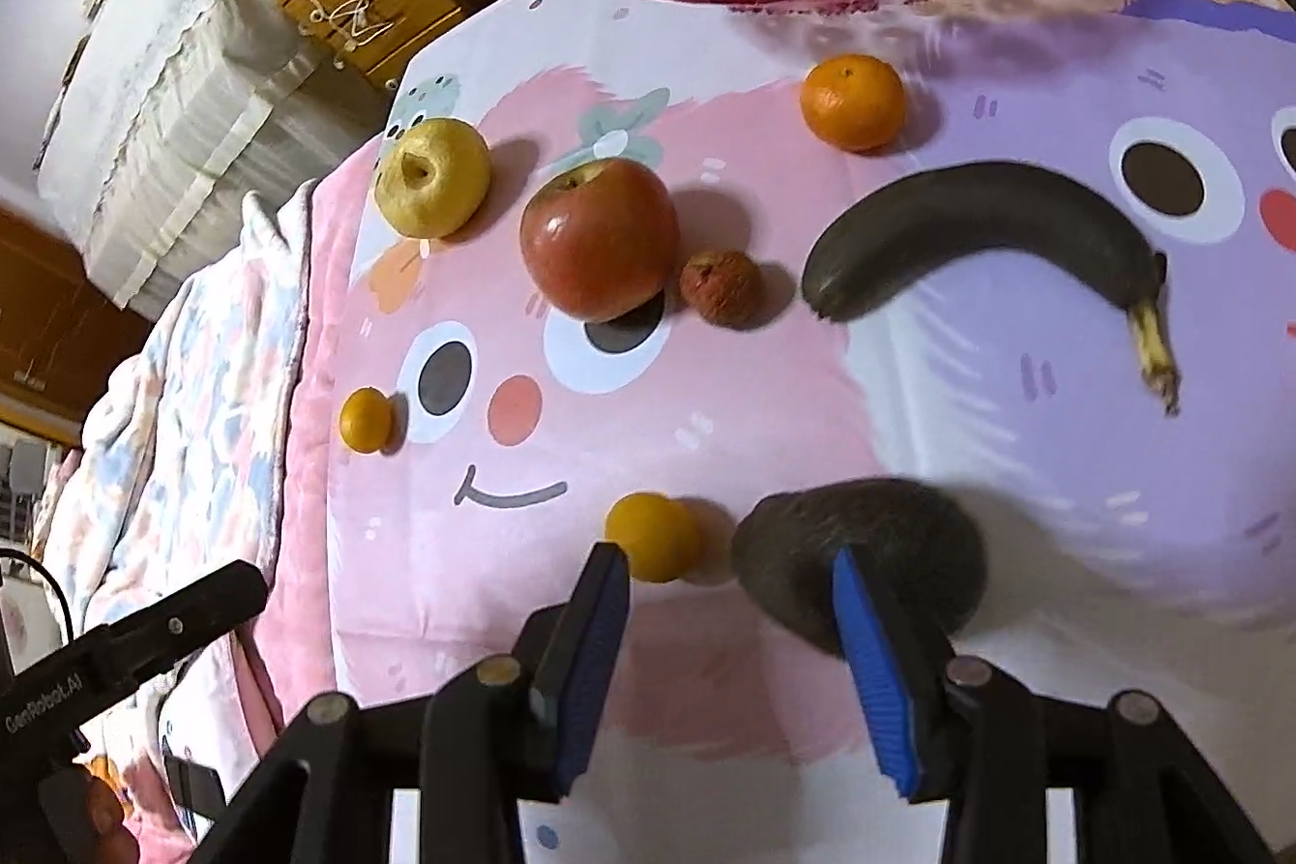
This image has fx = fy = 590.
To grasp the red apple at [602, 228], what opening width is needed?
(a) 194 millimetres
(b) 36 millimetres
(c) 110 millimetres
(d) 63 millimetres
(d)

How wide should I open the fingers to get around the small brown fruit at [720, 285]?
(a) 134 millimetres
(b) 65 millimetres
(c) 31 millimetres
(c)

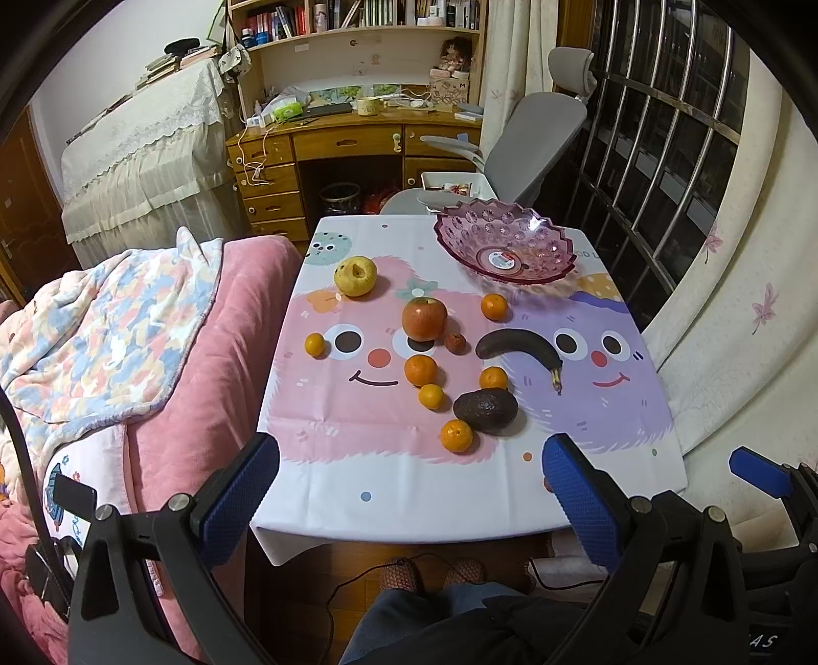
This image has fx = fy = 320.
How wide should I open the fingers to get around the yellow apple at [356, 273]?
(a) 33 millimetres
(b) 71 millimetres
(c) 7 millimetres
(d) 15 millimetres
(b)

